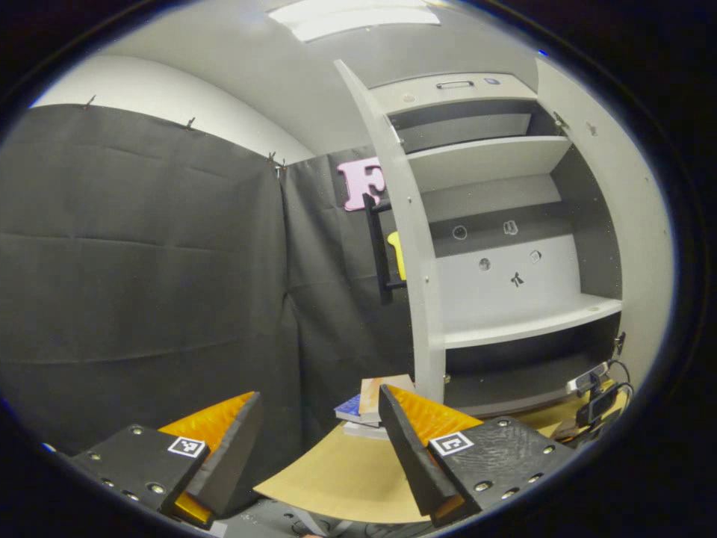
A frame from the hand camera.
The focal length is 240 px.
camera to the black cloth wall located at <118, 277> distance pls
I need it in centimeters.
44.1
